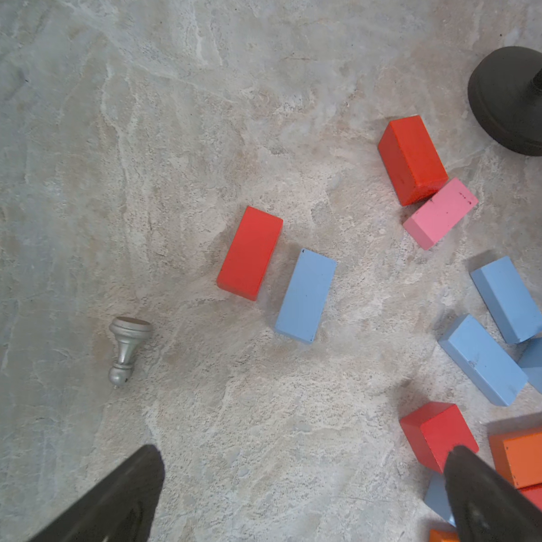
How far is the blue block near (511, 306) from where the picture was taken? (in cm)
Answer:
22.6 centimetres
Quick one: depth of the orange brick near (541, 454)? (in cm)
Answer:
20.1 centimetres
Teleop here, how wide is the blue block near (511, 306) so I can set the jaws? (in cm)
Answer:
3.1 centimetres
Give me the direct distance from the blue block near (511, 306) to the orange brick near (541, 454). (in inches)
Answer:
3.7 inches
